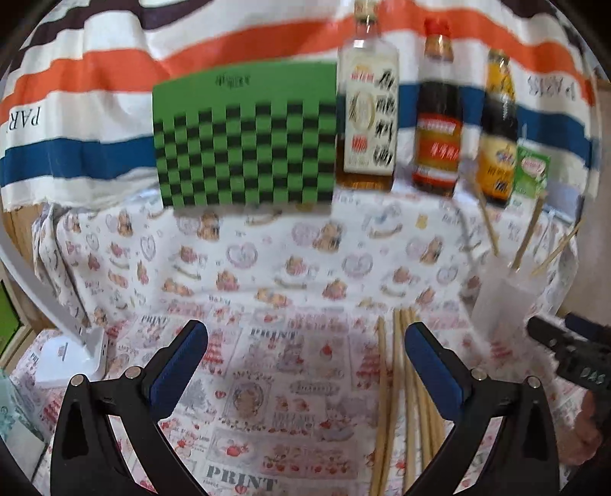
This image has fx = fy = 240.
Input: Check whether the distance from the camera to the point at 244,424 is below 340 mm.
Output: Yes
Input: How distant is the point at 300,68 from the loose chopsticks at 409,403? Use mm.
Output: 303
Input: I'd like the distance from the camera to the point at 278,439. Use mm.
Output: 142
